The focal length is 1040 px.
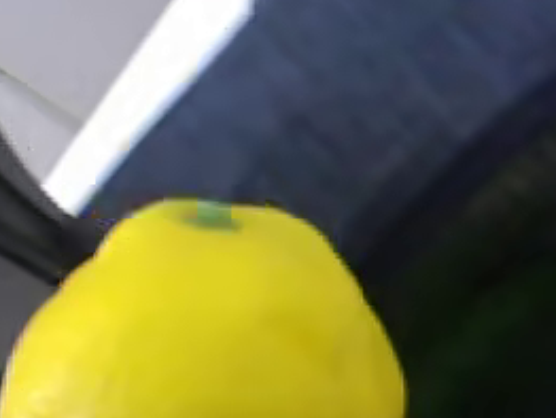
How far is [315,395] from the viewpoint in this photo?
101mm

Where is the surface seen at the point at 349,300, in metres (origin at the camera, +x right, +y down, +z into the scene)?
(0.008, 0.010, 0.115)

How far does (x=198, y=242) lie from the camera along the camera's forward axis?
11.2 centimetres

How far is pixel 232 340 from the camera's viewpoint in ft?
0.332

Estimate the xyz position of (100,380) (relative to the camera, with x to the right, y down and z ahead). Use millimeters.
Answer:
(-17, 17, 99)

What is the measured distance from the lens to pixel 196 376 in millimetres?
99

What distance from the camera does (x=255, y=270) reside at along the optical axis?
109 mm

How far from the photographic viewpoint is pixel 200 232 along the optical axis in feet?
0.373

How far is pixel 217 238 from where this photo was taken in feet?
0.369

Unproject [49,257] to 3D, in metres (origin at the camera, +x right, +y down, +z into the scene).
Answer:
(-0.042, 0.009, 0.188)

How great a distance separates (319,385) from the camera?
10.2 centimetres

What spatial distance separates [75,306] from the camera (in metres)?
0.107
